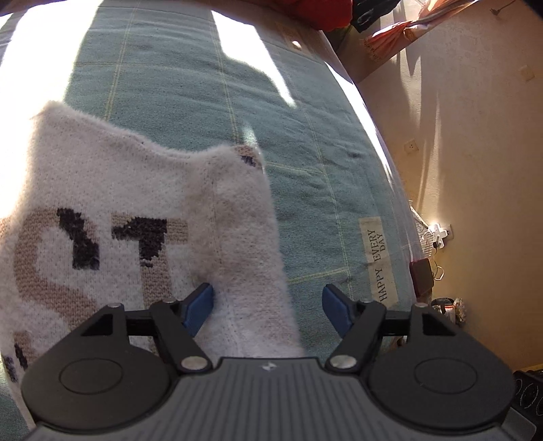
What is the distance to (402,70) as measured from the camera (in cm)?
129.0

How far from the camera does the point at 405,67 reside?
126.7cm

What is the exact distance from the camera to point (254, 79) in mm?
372

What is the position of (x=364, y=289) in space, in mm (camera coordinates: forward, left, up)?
(358, -145, -92)

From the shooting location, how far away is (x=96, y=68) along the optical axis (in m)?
0.224

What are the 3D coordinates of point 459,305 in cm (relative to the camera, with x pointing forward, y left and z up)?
(107.9, -107.1, -42.6)

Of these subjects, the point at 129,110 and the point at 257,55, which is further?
the point at 257,55

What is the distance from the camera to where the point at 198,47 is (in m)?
0.327

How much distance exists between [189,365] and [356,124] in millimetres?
581

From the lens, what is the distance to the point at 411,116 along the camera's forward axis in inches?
51.74

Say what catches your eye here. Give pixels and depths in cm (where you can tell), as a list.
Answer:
- fuzzy white knit sweater [112, 210]
- teal checked bedspread [305, 170]: 36.3 cm

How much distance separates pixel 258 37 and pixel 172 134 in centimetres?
37.6

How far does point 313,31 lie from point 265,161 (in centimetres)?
68.3

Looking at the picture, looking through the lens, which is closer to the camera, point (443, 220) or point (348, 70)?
point (443, 220)

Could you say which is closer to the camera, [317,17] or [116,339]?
[116,339]

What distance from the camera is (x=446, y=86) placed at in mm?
1072

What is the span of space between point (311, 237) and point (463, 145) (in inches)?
54.75

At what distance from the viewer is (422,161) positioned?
1313 millimetres
